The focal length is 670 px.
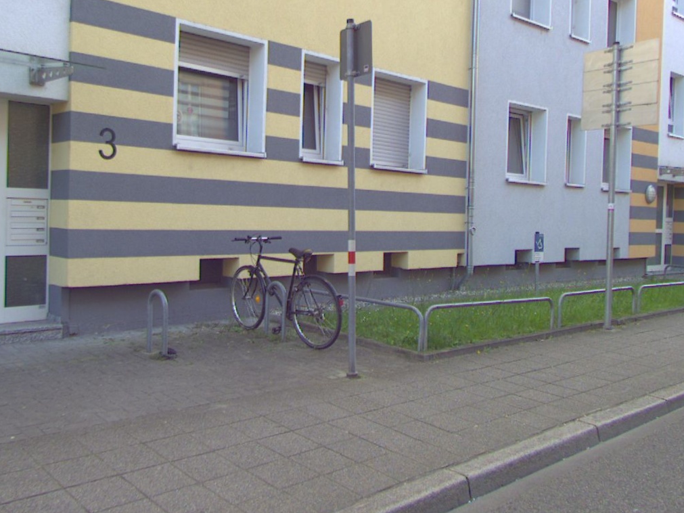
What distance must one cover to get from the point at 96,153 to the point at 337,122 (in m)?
3.57

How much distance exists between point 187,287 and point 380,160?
3773 millimetres

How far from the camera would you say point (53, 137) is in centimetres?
649

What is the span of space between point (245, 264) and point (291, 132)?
1.84 metres

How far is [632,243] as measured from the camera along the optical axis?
49.8ft

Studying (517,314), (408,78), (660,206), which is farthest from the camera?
(660,206)

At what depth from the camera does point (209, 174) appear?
749 centimetres

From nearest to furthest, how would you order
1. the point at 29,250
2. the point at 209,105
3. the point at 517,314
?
the point at 29,250
the point at 209,105
the point at 517,314

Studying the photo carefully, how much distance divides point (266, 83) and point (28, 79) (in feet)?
9.39

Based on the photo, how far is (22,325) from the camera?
6204 mm

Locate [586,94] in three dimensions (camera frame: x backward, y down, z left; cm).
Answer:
(-914, -207, -322)

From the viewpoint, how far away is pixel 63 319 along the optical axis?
645 centimetres

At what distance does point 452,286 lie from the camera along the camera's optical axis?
915 centimetres

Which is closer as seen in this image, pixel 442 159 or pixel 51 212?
pixel 51 212

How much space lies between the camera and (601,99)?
8935 millimetres

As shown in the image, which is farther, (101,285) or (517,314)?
(517,314)

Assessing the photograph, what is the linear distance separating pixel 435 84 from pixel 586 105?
2253 millimetres

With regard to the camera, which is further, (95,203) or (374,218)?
(374,218)

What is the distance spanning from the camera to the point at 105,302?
267 inches

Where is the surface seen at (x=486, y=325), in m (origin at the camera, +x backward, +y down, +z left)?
(-7.73, 0.73, -1.59)

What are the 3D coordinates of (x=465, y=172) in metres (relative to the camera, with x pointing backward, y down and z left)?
(-11.01, -1.32, -1.97)

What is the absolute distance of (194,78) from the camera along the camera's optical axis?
25.7ft

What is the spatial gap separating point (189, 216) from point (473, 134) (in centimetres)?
544
